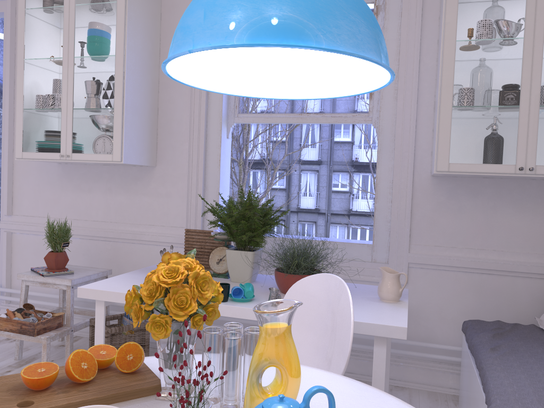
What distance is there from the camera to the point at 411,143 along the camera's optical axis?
2751 millimetres

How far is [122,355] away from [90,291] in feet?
3.68

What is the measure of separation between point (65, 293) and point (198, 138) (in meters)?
1.41

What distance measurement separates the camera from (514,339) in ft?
7.07

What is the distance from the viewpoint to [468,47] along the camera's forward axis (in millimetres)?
2295

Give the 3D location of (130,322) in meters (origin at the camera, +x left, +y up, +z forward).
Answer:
(0.88, -0.74, 2.94)

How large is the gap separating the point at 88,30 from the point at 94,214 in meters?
1.26

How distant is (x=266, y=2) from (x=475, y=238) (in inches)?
86.1

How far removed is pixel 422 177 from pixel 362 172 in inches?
134

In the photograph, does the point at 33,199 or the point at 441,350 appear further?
the point at 33,199

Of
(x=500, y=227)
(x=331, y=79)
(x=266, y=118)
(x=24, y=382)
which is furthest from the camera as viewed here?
(x=266, y=118)

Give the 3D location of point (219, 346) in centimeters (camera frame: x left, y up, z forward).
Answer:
(12, -32, 105)

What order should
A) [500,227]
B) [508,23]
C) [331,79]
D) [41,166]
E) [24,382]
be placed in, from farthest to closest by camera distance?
1. [41,166]
2. [500,227]
3. [508,23]
4. [331,79]
5. [24,382]

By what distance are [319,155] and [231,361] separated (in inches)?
214

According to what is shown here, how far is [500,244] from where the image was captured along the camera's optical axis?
8.66ft

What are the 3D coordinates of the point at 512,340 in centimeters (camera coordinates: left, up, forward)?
(-109, -62, 214)

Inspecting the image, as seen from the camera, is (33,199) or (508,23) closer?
(508,23)

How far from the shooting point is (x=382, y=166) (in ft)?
9.34

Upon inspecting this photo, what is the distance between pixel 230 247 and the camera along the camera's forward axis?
105 inches

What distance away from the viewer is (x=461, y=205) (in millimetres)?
2692

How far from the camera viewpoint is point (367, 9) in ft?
3.37

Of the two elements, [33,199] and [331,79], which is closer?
[331,79]

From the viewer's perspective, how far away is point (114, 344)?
9.06ft
